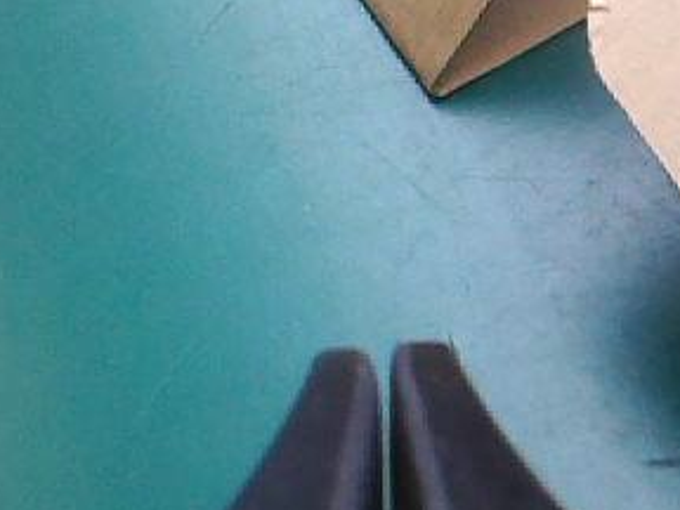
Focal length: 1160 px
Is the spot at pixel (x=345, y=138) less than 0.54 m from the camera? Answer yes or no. yes
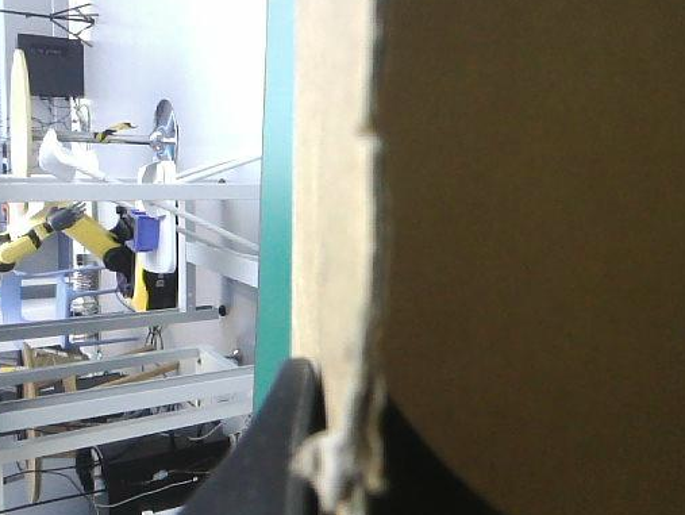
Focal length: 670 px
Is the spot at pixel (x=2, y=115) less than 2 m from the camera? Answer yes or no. no
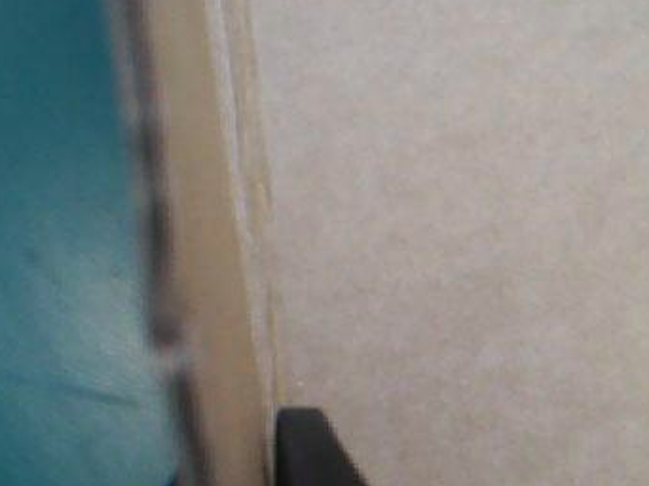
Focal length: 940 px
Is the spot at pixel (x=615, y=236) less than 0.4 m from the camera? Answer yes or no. yes
